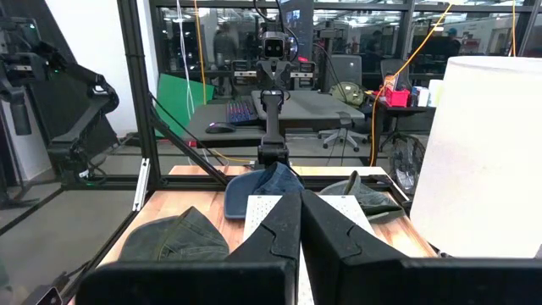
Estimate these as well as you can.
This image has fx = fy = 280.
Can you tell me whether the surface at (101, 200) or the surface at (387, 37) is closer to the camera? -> The surface at (101, 200).
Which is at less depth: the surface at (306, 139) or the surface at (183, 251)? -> The surface at (183, 251).
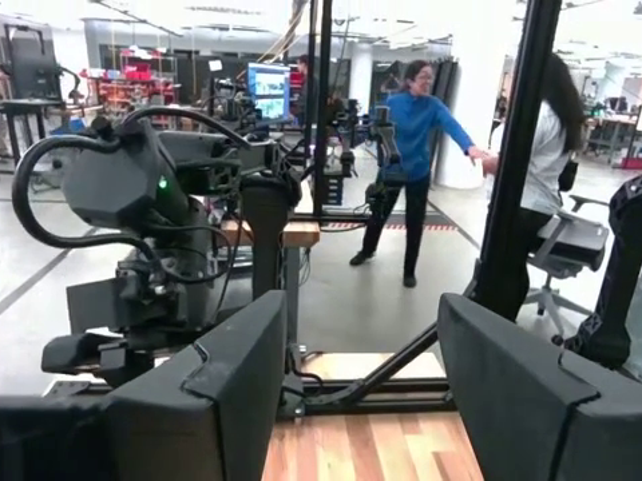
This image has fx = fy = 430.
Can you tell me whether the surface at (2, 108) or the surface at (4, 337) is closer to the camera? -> The surface at (4, 337).
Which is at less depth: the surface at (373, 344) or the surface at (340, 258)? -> The surface at (373, 344).
